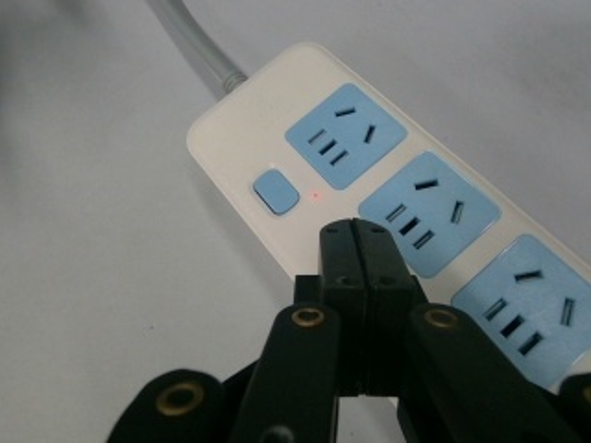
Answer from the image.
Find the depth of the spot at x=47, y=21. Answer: 10.3 inches
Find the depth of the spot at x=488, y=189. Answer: 5.1 inches
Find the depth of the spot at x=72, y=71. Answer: 9.4 inches
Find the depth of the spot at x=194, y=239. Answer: 7.1 inches
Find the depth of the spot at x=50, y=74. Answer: 9.5 inches
